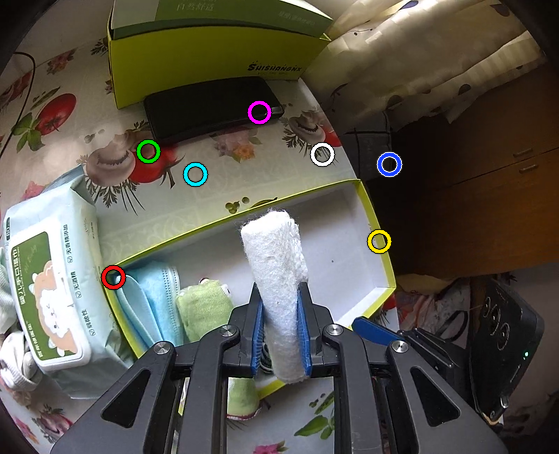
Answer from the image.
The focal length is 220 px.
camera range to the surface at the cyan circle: 19.3 cm
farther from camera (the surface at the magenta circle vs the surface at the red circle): the surface at the magenta circle
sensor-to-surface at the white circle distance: 27.3 cm
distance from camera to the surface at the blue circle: 63.3 cm
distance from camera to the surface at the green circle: 17.3 cm
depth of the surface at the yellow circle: 25.1 cm
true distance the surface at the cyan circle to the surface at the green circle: 5.8 cm
